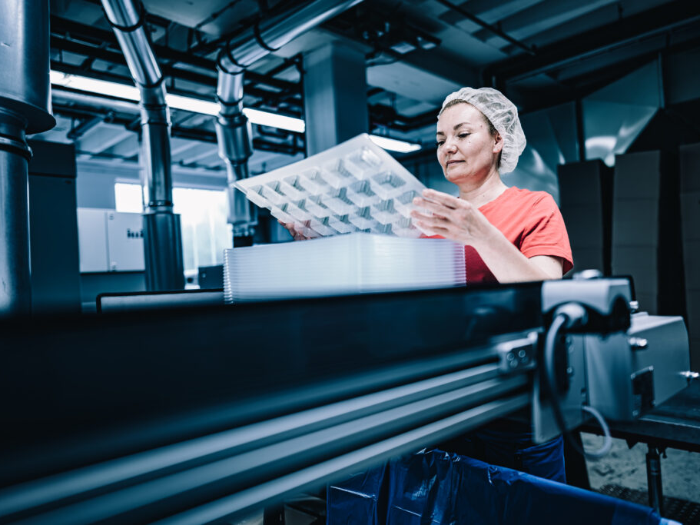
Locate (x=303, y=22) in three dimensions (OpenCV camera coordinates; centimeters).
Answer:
(-25, -130, 257)

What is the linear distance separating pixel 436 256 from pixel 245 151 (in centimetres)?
333

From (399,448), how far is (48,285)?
6.17 feet

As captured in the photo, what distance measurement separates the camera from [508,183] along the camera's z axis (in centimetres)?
484

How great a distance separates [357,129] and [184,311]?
3305mm

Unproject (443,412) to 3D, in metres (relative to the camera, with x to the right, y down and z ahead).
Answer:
(0.09, 0.15, 0.46)

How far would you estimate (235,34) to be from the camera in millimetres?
2896

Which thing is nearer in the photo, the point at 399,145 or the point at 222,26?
the point at 222,26

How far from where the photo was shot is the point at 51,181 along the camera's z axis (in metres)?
1.84

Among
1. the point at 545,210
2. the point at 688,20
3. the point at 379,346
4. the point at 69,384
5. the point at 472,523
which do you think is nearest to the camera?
the point at 69,384

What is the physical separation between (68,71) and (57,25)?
0.36m

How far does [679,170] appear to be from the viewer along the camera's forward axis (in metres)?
3.36

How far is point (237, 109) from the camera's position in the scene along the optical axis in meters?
3.40

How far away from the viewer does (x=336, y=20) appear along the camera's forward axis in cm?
321

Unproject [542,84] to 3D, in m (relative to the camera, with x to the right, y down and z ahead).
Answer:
(1.90, -1.76, 4.60)

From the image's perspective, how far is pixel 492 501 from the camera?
113cm

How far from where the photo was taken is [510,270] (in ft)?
2.45

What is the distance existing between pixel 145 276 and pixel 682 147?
3.83m

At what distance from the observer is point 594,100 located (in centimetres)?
425

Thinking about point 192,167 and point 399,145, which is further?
point 192,167

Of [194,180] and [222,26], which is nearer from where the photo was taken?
[222,26]

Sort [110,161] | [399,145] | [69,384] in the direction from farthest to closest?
1. [110,161]
2. [399,145]
3. [69,384]

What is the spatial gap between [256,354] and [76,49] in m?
3.91
